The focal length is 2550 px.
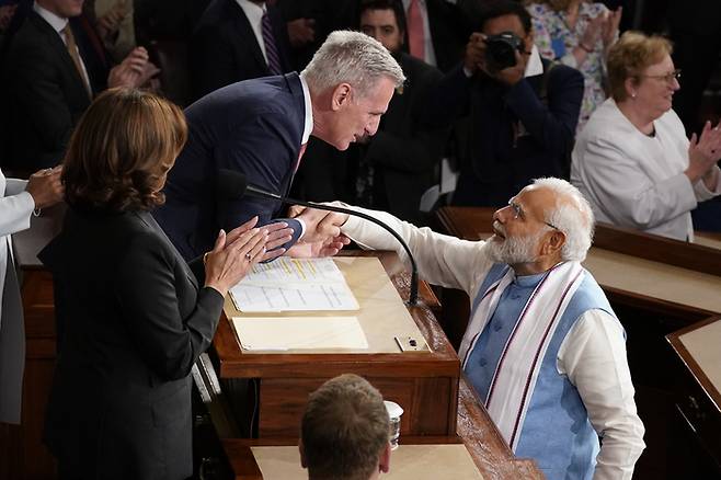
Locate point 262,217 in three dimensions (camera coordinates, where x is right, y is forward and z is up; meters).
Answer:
(-0.24, 6.31, 0.06)

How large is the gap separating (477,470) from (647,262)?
153 inches

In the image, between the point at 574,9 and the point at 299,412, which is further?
the point at 574,9

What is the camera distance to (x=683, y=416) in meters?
7.60

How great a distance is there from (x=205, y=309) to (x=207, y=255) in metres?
0.52

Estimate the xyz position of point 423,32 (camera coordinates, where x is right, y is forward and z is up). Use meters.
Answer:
(0.29, 11.62, 0.95)

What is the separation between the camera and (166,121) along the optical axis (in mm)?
4996

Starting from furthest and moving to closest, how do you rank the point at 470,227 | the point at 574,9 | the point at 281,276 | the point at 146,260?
1. the point at 574,9
2. the point at 470,227
3. the point at 281,276
4. the point at 146,260

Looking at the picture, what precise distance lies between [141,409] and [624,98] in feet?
15.9

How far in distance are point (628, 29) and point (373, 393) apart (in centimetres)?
846

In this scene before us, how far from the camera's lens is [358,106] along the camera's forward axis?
6758 millimetres

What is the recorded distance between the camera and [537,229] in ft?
21.6

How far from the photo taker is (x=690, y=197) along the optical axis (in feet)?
31.3

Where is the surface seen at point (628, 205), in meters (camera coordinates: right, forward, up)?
(1.01, 9.56, 0.13)

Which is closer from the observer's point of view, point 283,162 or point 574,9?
point 283,162

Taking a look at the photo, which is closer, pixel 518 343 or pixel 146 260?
pixel 146 260

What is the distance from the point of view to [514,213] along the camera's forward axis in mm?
6703

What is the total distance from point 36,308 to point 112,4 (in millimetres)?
3707

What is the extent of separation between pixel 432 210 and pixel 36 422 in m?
3.88

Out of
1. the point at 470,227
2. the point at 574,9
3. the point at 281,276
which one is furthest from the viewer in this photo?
the point at 574,9

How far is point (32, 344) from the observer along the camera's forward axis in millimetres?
7621

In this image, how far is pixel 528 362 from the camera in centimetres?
631

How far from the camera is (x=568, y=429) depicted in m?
6.34
